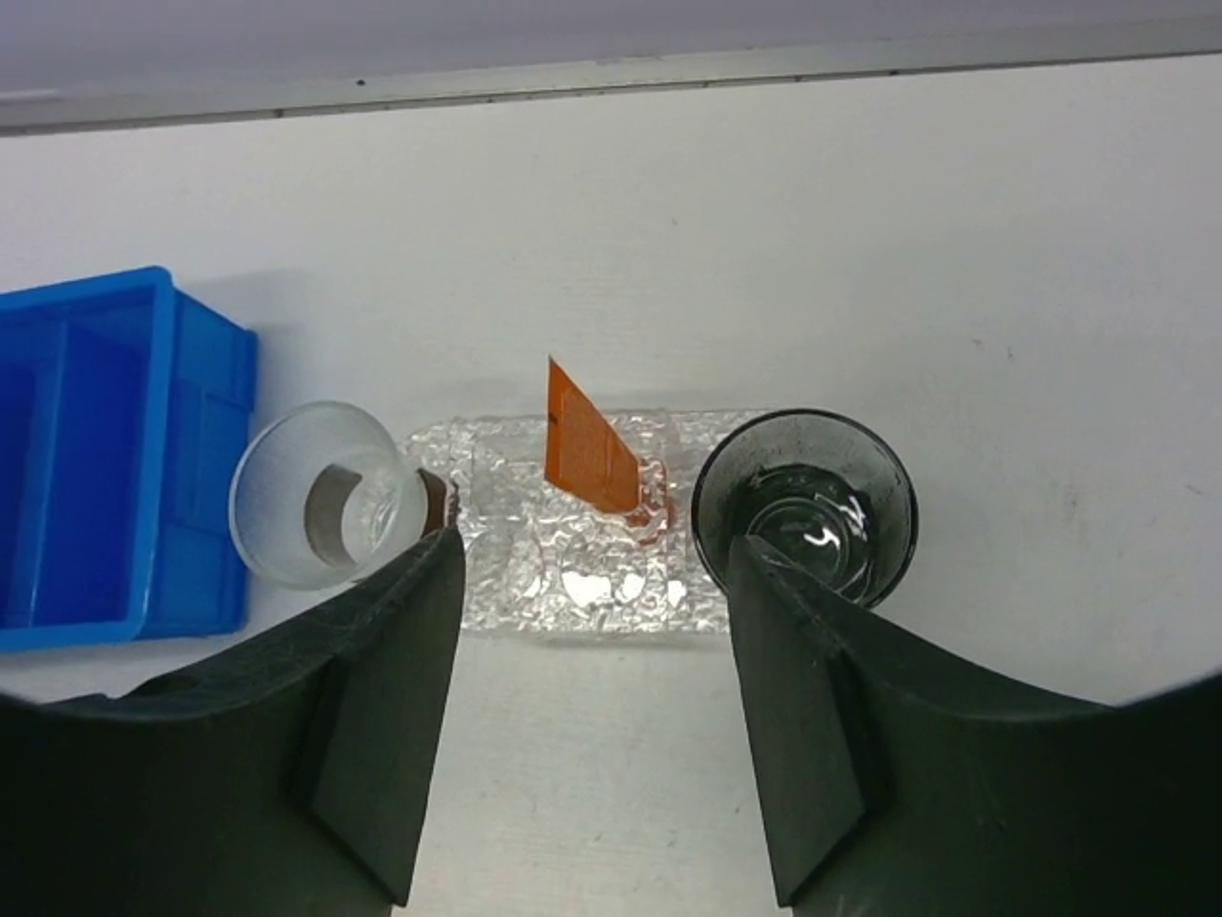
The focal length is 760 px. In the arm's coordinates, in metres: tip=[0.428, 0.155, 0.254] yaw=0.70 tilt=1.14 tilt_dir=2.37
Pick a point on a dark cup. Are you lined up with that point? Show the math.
Dark cup: at (804, 478)
Where the gripper would land if it went straight down: (702, 618)
Error right in the picture ≈ 0.053 m
Error up in the picture ≈ 0.058 m
Picture right, in the arm's axes = (cos(yaw), sin(yaw)) = (cos(0.70), sin(0.70)) = (0.765, 0.644)
Picture up, in the arm's axes = (-sin(yaw), cos(yaw)) = (-0.644, 0.765)
Move = error right · picture right + error up · picture up = 0.053 · (0.765, 0.644) + 0.058 · (-0.644, 0.765) = (0.003, 0.079) m
Target = tip + move = (0.428, 0.155) + (0.003, 0.079) = (0.431, 0.234) m
Length of the move = √(0.003² + 0.079²) = 0.079 m
Lined up (within 0.02 m)? 0.079 ≥ 0.02, so no
